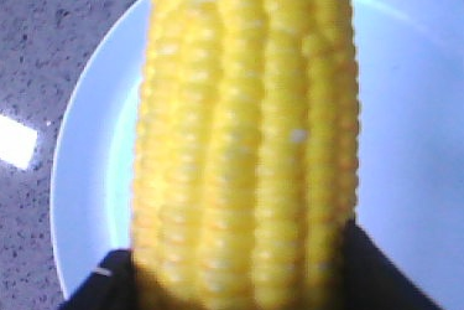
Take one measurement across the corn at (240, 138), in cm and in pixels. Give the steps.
Actual span ≈ 3.8 cm
Edge pixels: (137, 136), (355, 141)
Span in pixels = √((355 - 137)² + (141 - 136)²) = 218 px
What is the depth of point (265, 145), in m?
0.097
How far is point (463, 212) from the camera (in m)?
0.197
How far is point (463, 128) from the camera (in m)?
0.198
